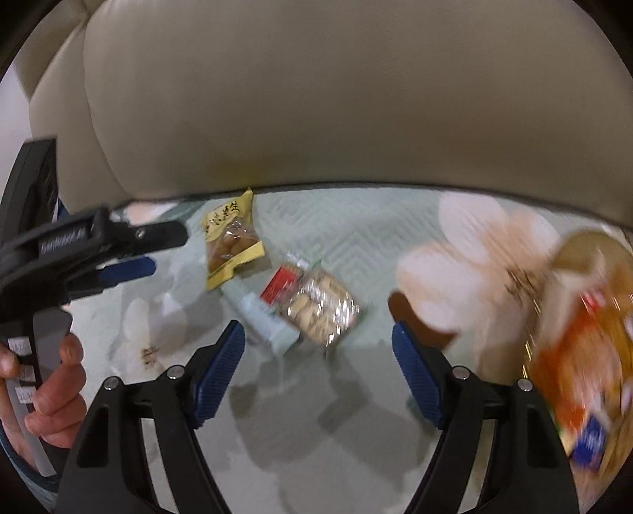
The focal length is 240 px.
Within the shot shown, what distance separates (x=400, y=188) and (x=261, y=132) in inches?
5.45

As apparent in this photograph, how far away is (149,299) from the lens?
0.232 m

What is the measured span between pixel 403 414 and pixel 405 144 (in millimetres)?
212

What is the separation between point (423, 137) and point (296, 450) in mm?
266

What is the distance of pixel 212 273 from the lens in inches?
8.39

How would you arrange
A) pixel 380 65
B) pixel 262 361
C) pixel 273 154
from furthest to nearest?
1. pixel 273 154
2. pixel 262 361
3. pixel 380 65

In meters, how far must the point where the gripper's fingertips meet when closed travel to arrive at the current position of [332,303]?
0.048

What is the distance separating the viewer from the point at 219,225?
224 millimetres

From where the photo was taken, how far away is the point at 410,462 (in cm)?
12.6

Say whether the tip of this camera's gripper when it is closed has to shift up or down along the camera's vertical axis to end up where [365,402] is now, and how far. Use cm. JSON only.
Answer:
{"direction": "down", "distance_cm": 6.7}

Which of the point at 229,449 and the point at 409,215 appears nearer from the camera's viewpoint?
the point at 229,449

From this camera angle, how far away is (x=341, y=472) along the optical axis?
0.132m

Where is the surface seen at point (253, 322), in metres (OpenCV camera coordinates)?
(-0.051, 0.048, 0.188)

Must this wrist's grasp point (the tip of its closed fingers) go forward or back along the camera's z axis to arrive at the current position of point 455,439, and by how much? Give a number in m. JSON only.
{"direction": "back", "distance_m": 0.090}

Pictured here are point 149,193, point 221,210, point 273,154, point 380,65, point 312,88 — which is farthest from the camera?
point 149,193

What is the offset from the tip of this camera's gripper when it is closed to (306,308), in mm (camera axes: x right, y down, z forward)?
(-9, -3, 46)

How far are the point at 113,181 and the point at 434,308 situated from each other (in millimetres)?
449

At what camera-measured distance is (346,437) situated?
0.479 ft

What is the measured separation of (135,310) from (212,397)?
24.5 cm

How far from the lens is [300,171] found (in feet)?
0.727

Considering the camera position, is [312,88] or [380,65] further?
[312,88]

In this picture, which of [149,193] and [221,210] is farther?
[149,193]

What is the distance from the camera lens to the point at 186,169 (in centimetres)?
23.1

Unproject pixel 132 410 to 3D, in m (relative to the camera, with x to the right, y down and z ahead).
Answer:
(-0.058, 0.047, 0.049)

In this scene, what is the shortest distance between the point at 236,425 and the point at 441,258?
226mm

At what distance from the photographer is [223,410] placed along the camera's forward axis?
0.168 meters

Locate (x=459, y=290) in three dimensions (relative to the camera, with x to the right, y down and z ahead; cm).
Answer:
(12.1, 2.3, 18.2)
